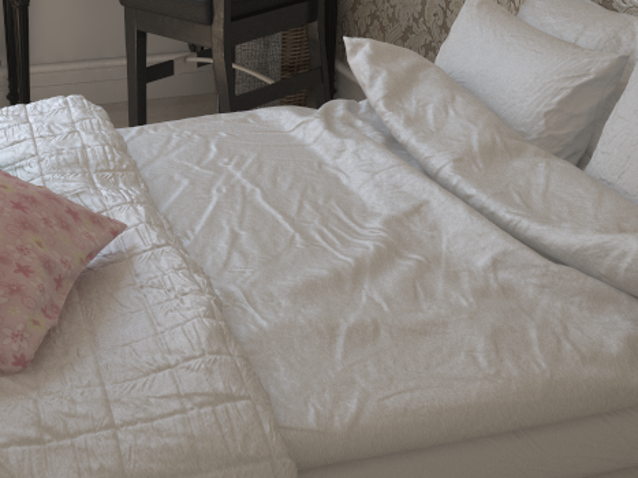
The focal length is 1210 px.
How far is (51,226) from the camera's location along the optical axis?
5.41ft

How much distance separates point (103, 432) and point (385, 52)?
1.29 m

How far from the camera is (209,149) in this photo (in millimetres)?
2310

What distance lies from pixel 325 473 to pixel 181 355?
219 millimetres

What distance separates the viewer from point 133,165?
208 centimetres

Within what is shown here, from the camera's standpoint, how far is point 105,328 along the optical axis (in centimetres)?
160

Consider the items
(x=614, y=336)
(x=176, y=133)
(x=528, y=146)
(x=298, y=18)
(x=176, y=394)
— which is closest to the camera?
(x=176, y=394)

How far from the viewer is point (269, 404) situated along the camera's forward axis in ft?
4.81

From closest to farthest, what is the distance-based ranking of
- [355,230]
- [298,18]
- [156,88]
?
[355,230] → [298,18] → [156,88]

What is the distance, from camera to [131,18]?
3218 millimetres

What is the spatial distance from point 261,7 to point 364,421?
186cm

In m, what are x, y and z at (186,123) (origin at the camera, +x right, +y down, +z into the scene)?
(-0.27, -0.23, 2.44)

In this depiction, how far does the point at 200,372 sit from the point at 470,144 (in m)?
0.86

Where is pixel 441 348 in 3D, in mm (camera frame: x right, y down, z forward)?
(159, 140, 1651)

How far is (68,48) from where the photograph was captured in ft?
12.9

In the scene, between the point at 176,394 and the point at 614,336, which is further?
the point at 614,336

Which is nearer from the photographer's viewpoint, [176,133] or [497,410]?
[497,410]

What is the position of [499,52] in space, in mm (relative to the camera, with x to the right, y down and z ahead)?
(359, -368, 2403)

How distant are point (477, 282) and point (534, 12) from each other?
0.91m

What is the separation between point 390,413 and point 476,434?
11 centimetres

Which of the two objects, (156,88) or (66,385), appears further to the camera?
(156,88)

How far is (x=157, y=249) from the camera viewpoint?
5.84 ft

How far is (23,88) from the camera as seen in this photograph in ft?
11.8
